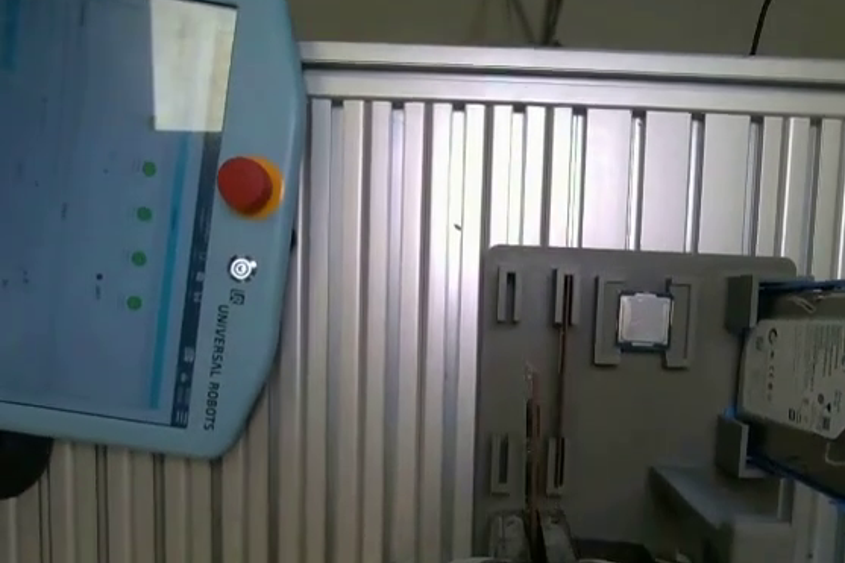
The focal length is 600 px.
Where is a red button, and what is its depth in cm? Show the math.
Location: (245, 181)
Edge pixels: (226, 202), (261, 166)
Size in pixels = √((261 - 226)² + (202 - 166)²) = 50 px
Physical size ≈ 2.9 cm
Distance = focal length × physical size / size in pixels = 600 × 2.9 / 50 = 34.8 cm
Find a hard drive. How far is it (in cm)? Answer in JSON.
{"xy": [838, 401], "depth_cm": 28.9}
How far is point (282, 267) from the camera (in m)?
0.371
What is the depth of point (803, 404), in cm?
31.9
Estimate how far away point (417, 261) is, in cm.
40.0
